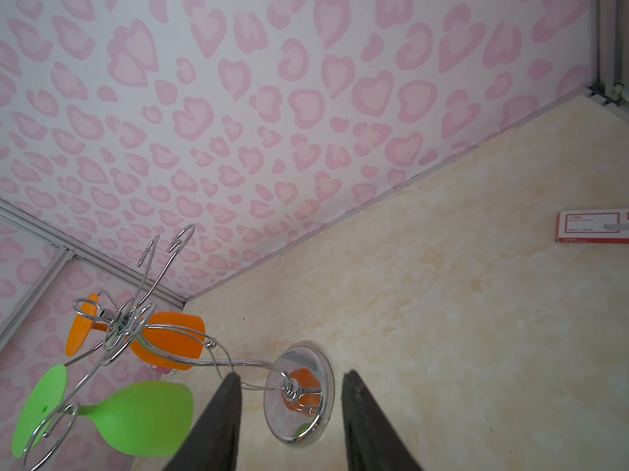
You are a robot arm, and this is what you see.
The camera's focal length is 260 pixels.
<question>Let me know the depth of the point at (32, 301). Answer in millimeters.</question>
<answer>It's roughly 616 mm from the lens.</answer>
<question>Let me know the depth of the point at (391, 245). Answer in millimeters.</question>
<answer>It's roughly 519 mm from the lens.</answer>
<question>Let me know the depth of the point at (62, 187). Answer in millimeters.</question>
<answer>It's roughly 613 mm from the lens.</answer>
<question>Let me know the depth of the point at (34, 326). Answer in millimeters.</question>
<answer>It's roughly 620 mm from the lens.</answer>
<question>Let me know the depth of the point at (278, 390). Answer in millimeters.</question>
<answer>It's roughly 471 mm from the lens.</answer>
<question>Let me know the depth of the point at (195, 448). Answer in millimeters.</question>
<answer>It's roughly 60 mm from the lens.</answer>
